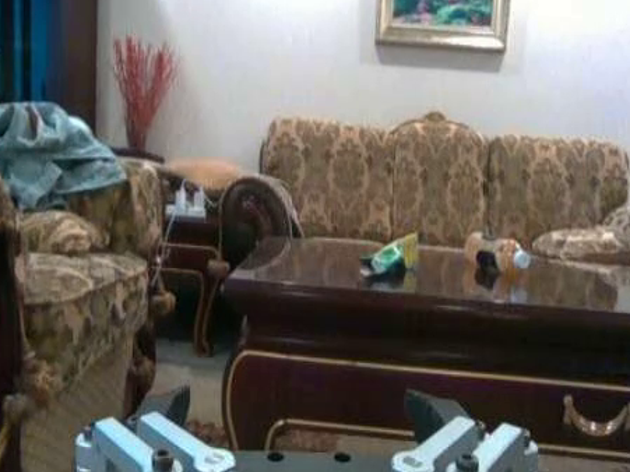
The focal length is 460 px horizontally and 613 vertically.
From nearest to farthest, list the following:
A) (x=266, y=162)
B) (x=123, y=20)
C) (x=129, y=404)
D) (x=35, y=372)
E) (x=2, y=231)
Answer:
(x=2, y=231) < (x=35, y=372) < (x=129, y=404) < (x=266, y=162) < (x=123, y=20)

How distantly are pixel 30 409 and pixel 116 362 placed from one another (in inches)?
20.26

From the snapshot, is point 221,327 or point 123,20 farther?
point 123,20

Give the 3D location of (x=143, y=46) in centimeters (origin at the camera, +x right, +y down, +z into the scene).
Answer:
(-109.9, -90.5, 281.6)

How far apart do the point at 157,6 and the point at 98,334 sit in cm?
225.0

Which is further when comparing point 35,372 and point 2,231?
point 35,372

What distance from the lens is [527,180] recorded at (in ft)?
8.542

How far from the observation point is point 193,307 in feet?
7.129

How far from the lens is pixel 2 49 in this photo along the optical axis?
95.19 inches

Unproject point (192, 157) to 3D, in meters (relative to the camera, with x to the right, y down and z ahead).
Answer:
(-0.795, -0.382, 2.861)

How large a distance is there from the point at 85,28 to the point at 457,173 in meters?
2.287

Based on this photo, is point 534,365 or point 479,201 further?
point 479,201

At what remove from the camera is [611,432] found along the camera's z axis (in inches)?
33.28

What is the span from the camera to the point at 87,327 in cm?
96.9

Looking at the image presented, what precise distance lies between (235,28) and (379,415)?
243.0 cm

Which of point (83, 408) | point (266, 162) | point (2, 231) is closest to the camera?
point (2, 231)

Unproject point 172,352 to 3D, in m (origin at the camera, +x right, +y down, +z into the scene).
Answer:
(-0.681, 0.414, 2.095)

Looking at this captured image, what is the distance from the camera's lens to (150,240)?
4.614 feet

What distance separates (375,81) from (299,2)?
0.600m

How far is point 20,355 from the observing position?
0.781 metres

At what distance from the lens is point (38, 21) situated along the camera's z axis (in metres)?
2.425

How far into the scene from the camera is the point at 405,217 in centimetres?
258.3

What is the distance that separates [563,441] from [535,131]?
2.405 meters
